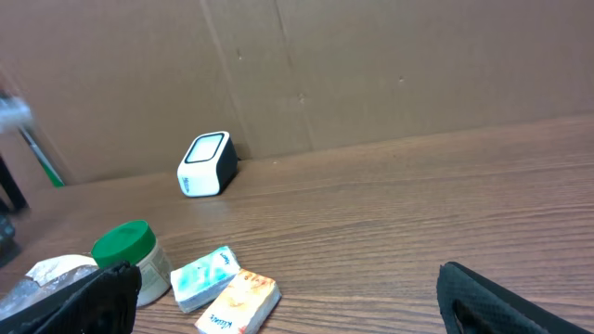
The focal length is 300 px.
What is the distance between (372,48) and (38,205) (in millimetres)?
929

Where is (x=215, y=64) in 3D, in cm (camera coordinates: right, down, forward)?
(-16.3, -21.0, 62.3)

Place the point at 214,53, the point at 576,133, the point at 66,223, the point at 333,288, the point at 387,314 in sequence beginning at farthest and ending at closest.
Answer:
the point at 66,223 → the point at 214,53 → the point at 576,133 → the point at 333,288 → the point at 387,314

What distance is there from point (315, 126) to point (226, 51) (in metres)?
0.23

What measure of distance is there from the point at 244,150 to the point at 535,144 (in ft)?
1.80

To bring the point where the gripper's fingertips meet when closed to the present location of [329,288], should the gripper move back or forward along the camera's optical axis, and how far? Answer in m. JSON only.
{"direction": "forward", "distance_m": 0.224}

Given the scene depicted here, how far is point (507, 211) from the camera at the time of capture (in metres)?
0.35

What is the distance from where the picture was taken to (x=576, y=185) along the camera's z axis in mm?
362

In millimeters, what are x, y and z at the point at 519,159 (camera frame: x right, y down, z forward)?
(332, -10, 441)

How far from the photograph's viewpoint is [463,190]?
40.7 cm

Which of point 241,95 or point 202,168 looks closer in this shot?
point 202,168

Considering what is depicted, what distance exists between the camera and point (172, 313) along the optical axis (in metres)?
0.34

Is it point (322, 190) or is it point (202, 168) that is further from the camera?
point (202, 168)

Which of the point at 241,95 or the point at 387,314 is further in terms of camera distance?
the point at 241,95

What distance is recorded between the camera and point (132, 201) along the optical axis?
66.5cm

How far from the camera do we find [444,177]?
0.45 m

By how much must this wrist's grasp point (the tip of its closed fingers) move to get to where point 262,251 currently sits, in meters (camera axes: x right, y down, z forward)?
(-0.043, 0.079, 0.304)

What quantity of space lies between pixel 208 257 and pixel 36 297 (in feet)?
0.69

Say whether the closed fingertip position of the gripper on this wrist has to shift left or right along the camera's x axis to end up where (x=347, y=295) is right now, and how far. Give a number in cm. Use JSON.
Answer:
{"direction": "right", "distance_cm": 5.4}

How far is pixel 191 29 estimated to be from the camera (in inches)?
23.62

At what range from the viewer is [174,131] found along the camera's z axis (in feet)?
2.39

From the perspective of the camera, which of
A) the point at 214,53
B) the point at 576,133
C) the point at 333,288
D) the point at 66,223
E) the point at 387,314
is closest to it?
the point at 387,314

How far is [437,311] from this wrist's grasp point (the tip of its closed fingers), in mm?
233

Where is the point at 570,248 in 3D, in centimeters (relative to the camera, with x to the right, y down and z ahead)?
(26.7, 8.0, 28.8)

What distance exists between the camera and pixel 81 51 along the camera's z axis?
688 millimetres

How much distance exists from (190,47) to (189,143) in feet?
0.74

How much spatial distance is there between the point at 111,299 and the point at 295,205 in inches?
15.97
